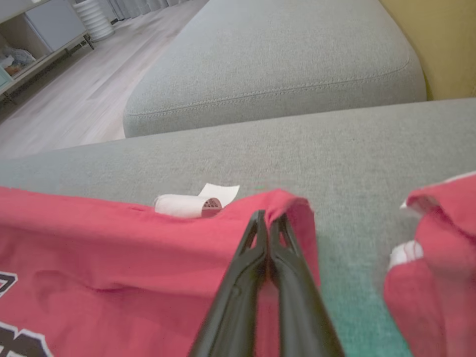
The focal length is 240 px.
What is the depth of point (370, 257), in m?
0.14
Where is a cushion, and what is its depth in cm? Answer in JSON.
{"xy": [272, 58], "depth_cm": 40.4}
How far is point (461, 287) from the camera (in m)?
0.08
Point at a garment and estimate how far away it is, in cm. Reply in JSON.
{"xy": [85, 274], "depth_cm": 15.9}
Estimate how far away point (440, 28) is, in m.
0.34
